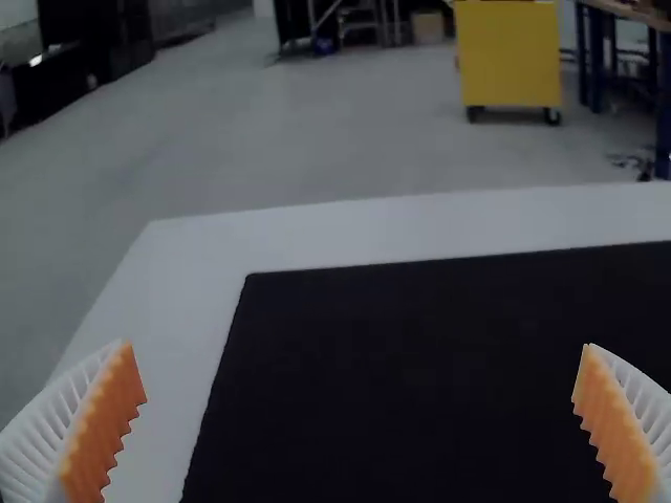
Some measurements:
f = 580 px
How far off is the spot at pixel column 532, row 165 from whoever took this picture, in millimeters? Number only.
3178
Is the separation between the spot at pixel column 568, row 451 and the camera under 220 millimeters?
no
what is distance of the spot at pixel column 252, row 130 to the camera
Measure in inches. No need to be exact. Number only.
168
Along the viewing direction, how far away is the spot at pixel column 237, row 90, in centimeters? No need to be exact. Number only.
560
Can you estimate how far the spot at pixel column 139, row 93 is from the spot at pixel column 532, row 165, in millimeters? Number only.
5175
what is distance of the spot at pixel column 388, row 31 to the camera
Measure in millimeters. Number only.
7022
